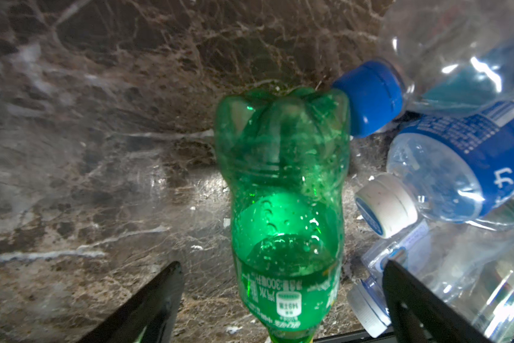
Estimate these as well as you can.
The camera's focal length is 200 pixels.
To bring the tool in line with the white cap at (385, 204), nudge it right.
From the fingertips, the distance to the blue cap at (369, 99) comes to 8.3 cm.
The remaining forward travel before the fingers are even with the white cap at (385, 204) is 2.7 cm.
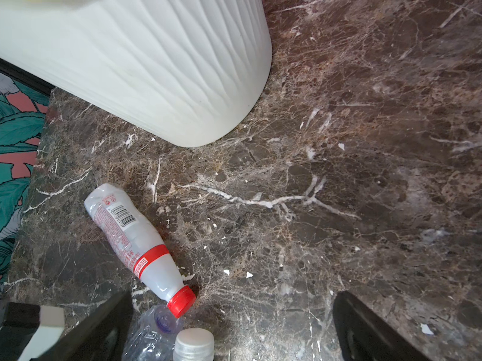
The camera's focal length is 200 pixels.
To bring the tool in line with the red-capped bottle at (132, 241), nudge it left.
The remaining forward travel before the fingers are even with the red-capped bottle at (132, 241) is 13.1 cm.
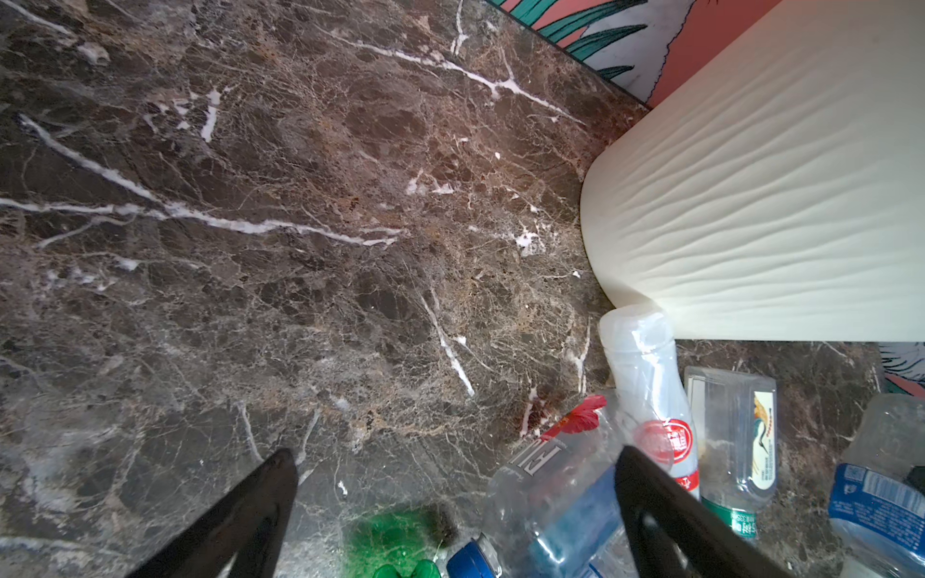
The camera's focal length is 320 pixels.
To bring the tool in line with the red-capped bottle at (651, 391), nudge it right.
The remaining forward travel before the fingers are even with the red-capped bottle at (651, 391) is 13.6 cm.
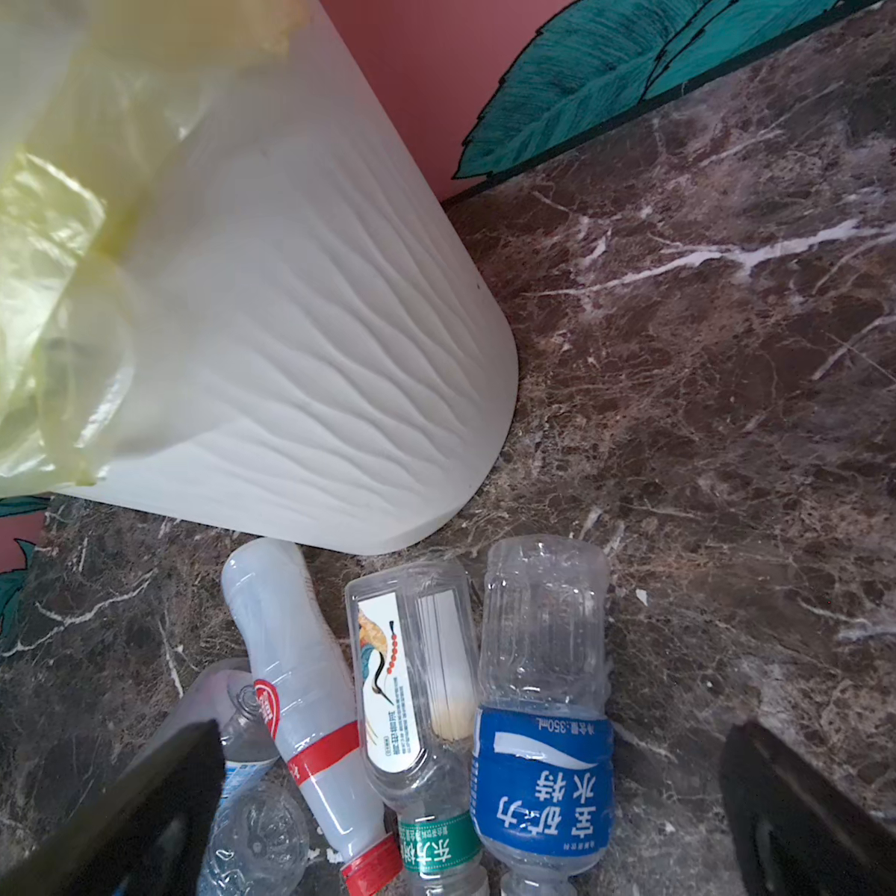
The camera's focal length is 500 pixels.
To bring the tool in line with the blue-labelled bottle at (540, 776), nudge it right.
The remaining forward travel before the fingers are even with the blue-labelled bottle at (540, 776) is 6.7 cm.
